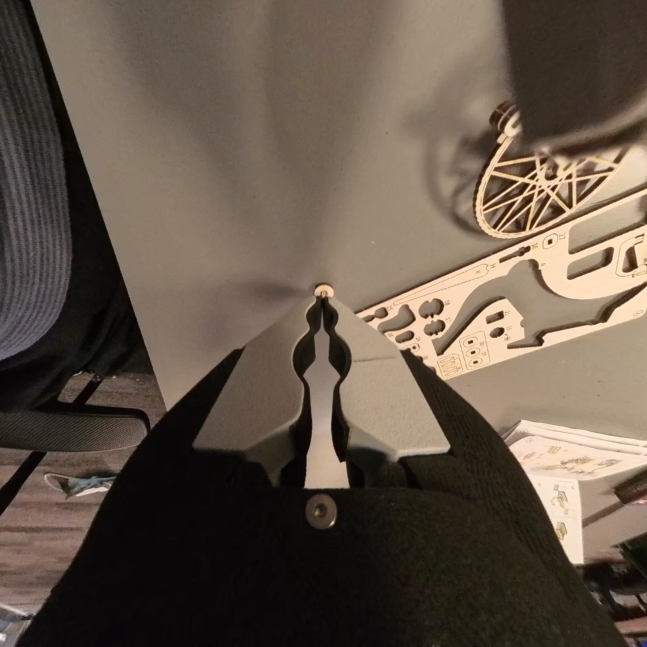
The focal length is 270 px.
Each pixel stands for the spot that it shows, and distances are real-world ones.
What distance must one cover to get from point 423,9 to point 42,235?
0.729ft

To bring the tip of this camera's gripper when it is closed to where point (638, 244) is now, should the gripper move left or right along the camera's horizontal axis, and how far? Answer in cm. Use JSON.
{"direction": "right", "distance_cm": 17.0}

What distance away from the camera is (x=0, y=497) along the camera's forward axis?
58.8cm

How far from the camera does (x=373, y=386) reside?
3.22 inches

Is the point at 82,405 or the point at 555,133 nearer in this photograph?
the point at 555,133

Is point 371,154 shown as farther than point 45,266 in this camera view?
No

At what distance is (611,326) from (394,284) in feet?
0.521

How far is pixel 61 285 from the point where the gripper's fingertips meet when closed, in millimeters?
183

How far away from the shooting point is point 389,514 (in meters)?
0.050

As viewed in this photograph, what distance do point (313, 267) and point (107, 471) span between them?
7.231 ft

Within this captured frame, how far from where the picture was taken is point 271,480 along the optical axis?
2.90 inches

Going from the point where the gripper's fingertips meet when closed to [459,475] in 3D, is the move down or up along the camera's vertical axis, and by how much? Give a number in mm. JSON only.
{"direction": "down", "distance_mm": 47}

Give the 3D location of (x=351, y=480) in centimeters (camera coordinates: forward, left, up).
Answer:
(28.9, -3.0, -16.7)

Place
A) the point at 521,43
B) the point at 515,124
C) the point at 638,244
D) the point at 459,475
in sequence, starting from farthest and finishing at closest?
the point at 638,244 → the point at 515,124 → the point at 459,475 → the point at 521,43

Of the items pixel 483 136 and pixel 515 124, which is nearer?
pixel 515 124

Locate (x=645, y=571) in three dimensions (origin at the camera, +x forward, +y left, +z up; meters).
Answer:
(1.403, -1.663, -1.280)

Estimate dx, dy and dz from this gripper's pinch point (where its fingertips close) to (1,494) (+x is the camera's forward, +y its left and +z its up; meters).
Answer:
(0.438, 0.701, -0.387)

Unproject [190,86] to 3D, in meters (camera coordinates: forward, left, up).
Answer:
(0.103, 0.050, 0.090)

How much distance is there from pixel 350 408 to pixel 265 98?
120 mm

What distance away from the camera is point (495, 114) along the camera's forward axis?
98 mm

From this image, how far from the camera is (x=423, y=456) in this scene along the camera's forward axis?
64 mm

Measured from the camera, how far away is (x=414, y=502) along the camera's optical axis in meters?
0.051

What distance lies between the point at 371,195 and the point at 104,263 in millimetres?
211

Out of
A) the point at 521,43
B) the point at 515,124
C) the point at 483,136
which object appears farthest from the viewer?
the point at 483,136

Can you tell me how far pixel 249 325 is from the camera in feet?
0.567

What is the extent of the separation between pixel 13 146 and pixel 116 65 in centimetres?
9.3

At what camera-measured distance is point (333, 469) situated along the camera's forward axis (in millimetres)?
295
